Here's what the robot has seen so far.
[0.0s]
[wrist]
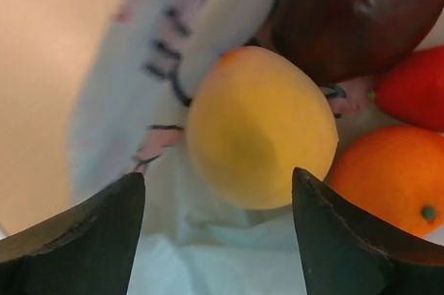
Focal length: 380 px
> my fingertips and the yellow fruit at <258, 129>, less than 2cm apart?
nope
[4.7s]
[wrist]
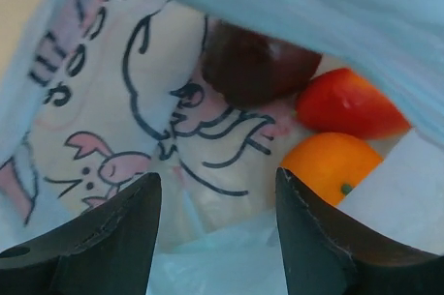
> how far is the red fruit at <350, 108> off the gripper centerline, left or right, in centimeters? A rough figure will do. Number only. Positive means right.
+8
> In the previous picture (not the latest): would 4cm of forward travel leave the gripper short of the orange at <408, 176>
nope
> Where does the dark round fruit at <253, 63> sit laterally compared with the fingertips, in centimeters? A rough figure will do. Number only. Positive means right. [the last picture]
+2
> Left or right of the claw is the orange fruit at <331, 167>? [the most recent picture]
right
